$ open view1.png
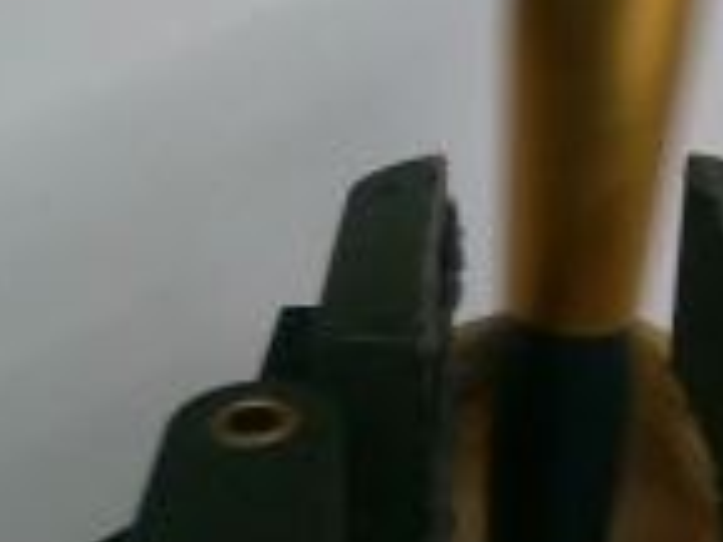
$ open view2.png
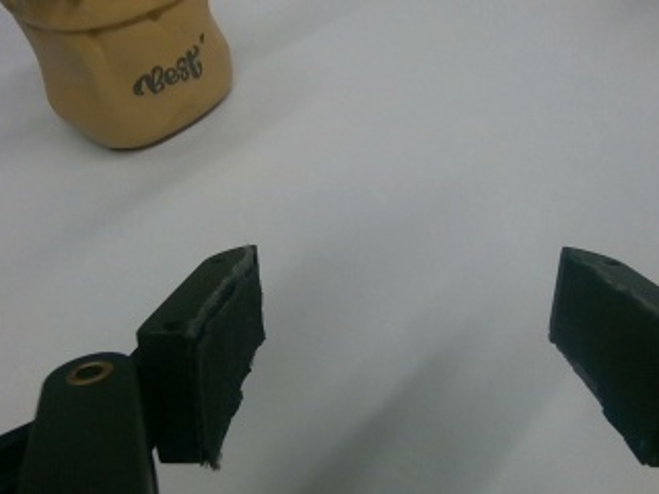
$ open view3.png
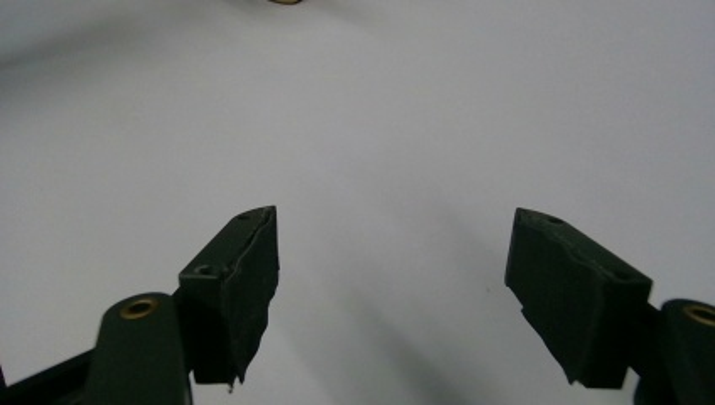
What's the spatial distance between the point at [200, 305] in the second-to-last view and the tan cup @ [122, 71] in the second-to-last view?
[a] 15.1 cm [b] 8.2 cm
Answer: [a]
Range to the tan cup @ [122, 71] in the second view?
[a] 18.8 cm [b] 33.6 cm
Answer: [a]
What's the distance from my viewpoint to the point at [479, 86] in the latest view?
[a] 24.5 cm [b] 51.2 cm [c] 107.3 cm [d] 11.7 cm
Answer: [a]
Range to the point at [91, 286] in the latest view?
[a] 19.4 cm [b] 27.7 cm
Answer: [a]
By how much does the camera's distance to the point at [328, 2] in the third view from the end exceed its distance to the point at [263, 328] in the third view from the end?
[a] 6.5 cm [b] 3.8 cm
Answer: [b]
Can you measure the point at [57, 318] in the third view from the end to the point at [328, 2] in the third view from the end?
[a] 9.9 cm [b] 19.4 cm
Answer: [a]
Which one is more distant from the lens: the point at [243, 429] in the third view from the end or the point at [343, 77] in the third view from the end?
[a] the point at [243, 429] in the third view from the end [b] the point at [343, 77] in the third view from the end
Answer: [b]
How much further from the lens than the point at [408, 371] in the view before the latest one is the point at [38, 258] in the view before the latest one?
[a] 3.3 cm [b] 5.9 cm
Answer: [a]
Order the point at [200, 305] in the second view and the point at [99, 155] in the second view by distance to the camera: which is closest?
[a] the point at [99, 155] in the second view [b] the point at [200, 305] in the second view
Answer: [b]
